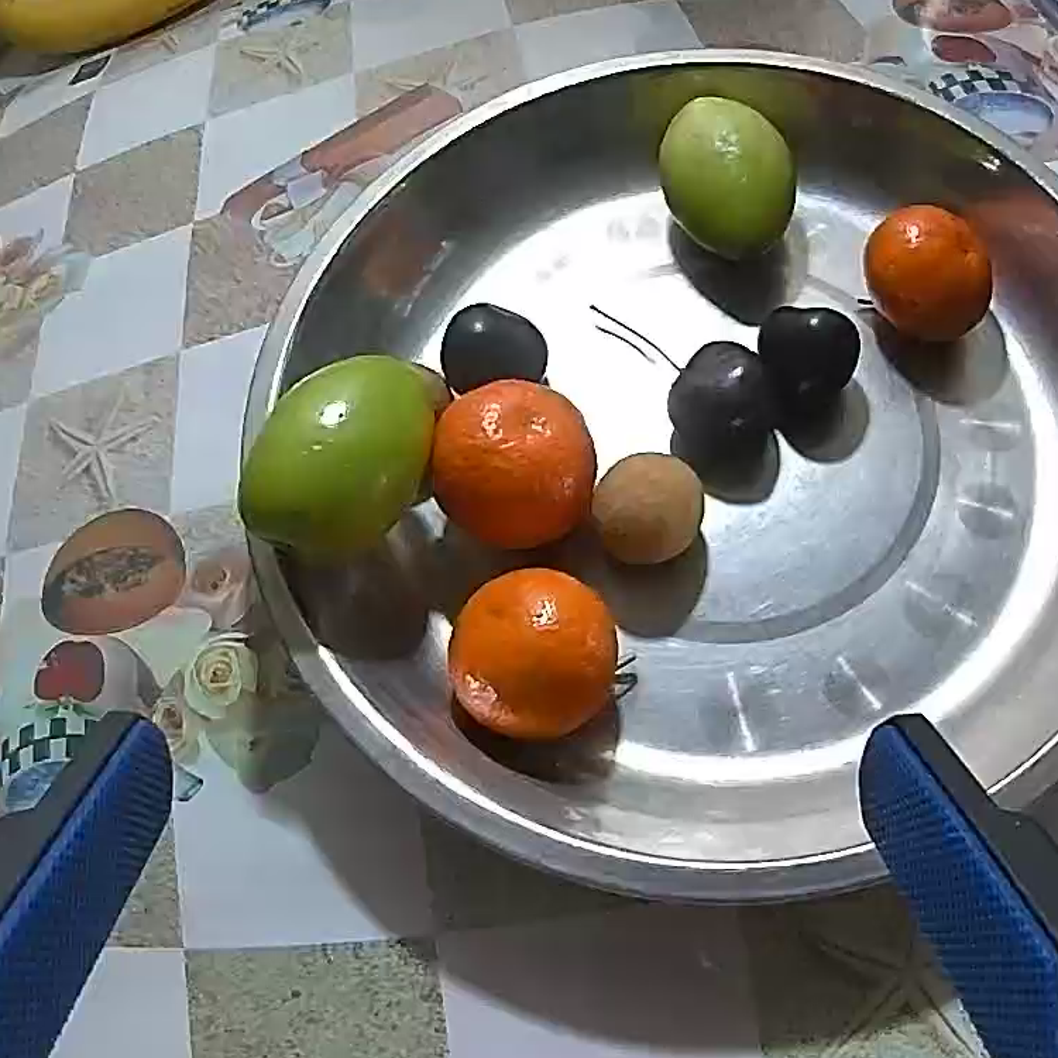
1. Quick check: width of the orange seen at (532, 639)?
3.5 centimeters
